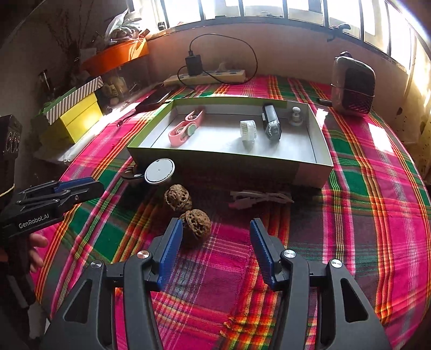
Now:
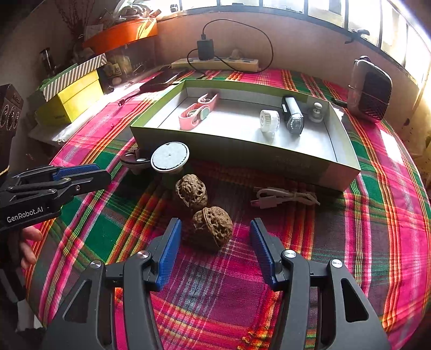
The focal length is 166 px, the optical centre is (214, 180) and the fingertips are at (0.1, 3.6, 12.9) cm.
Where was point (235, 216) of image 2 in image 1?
[215, 217]
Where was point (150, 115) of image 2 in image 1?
[144, 135]
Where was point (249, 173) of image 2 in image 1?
[228, 179]
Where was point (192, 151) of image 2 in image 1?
[179, 165]
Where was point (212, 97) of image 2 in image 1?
[198, 114]
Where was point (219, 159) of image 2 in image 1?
[203, 170]
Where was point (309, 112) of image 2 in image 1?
[289, 117]
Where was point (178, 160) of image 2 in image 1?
[166, 174]
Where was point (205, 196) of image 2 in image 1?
[189, 202]
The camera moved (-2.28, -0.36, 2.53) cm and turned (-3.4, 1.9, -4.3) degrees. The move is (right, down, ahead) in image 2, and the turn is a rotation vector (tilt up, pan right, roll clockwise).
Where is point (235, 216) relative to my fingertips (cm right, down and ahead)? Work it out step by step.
In image 1: (215, 217)
Lens distortion: small
With the camera's turn undone = (215, 217) rotated by (3.4, -1.9, 4.3) degrees = (207, 207)
Parallax in x = 207 − 235 = -28 px
Pixels from centre = 207 − 214 = -7 px
Depth = (focal length × move right − pixels from centre × move ahead) ÷ parallax = (166 × (-2.28) − (-7) × 2.53) ÷ (-28) = (-378.48 − (-17.71)) ÷ (-28) = -360.77 ÷ (-28) = 12.9 cm
Right of the camera = (x − centre x) × depth ÷ focal length = (235 − 214) × 12.9 ÷ 166 = 1.6 cm
Down from the camera = (y − centre y) × depth ÷ focal length = (216 − 180) × 12.9 ÷ 166 = 2.8 cm
From the fingertips = (right, down, depth) − fingertips = (1.6, 2.8, 12.9) − (0.1, 3.6, 12.9) = (1.5, -0.8, 0.0) cm
Would closing now pinch that exact spot? yes
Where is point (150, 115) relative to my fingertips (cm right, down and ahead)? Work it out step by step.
In image 1: (144, 135)
Lens distortion: noticeable, but triangulation still works here
With the camera's turn undone = (144, 135) rotated by (3.4, -1.9, 4.3) degrees = (140, 118)
Parallax in x = 140 − 150 = -10 px
Pixels from centre = 140 − 214 = -74 px
Depth = (focal length × move right − pixels from centre × move ahead) ÷ parallax = (166 × (-2.28) − (-74) × 2.53) ÷ (-10) = (-378.48 − (-187.22)) ÷ (-10) = -191.26 ÷ (-10) = 19.1 cm
Right of the camera ≈ -8.2 cm
Down from the camera ≈ -8.5 cm
From the fingertips = (right, down, depth) − fingertips = (-8.2, -8.5, 19.1) − (0.1, 3.6, 12.9) = (-8.3, -12.1, 6.2) cm
Would closing now pinch that exact spot? no
